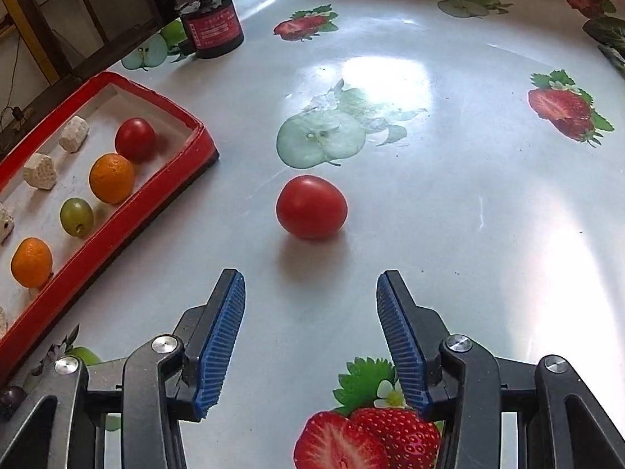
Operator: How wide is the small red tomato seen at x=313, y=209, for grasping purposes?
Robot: 34 millimeters.
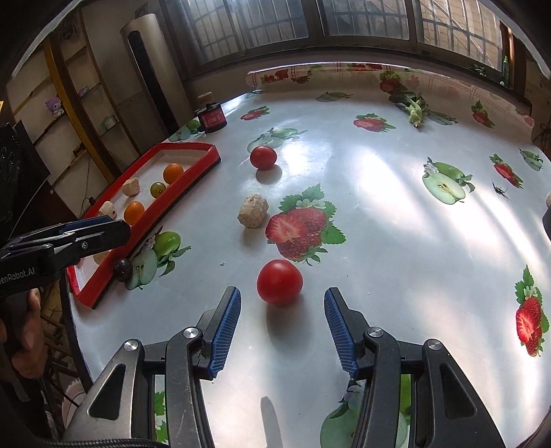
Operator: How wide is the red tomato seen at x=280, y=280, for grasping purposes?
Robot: 31 millimeters.
